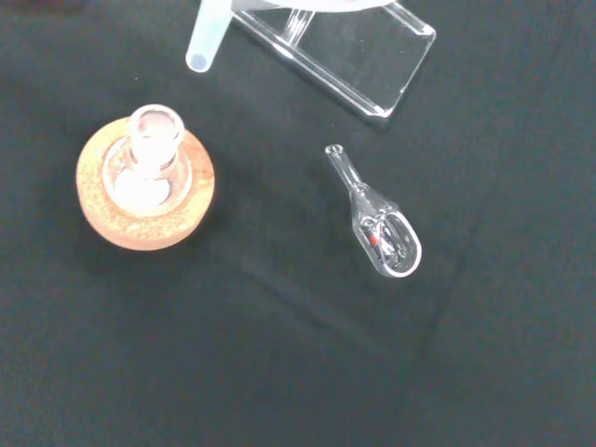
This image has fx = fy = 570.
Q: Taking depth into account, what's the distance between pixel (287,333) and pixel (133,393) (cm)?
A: Around 10.1 cm
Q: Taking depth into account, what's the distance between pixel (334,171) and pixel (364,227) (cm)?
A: Around 4.9 cm
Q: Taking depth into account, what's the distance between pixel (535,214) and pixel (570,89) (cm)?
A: Around 13.1 cm
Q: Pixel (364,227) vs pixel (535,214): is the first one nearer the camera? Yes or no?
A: Yes
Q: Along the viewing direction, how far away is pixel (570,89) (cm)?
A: Around 51.2 cm
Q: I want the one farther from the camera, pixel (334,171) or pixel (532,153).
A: Pixel (532,153)
